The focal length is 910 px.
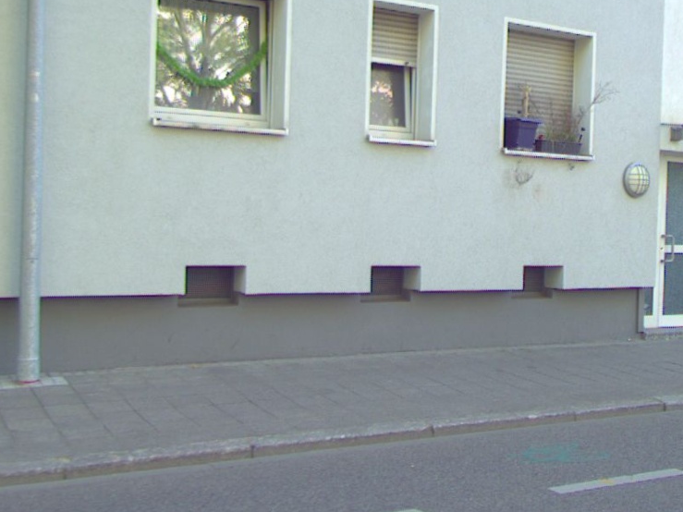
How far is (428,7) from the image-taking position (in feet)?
29.9

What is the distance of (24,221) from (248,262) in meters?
2.01

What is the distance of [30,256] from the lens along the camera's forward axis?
24.3 feet

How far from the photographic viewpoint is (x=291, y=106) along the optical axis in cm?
849

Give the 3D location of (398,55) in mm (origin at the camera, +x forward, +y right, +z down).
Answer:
(9344, 598, -1995)

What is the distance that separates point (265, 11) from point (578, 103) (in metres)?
3.82

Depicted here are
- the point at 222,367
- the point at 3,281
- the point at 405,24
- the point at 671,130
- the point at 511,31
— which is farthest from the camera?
the point at 671,130

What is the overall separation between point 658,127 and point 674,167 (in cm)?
100

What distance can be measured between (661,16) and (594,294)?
3318 millimetres

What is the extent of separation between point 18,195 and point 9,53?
112cm

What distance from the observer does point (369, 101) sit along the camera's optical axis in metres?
9.32

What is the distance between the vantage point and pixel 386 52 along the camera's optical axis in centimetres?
922

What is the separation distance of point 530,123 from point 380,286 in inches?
100

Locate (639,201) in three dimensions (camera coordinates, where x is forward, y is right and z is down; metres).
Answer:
(10.59, 3.52, -0.62)

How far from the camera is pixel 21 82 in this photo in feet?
23.6

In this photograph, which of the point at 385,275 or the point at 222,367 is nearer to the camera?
the point at 222,367

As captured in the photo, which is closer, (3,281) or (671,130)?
(3,281)

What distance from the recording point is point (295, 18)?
8.37 metres

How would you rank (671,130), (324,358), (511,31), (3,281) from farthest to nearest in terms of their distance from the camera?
(671,130) → (511,31) → (324,358) → (3,281)

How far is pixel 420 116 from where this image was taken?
9.23 metres

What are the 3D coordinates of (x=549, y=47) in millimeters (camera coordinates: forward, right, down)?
(10230, 2383, -2292)

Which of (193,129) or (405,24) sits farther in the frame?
(405,24)

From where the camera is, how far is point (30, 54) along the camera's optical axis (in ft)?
23.6
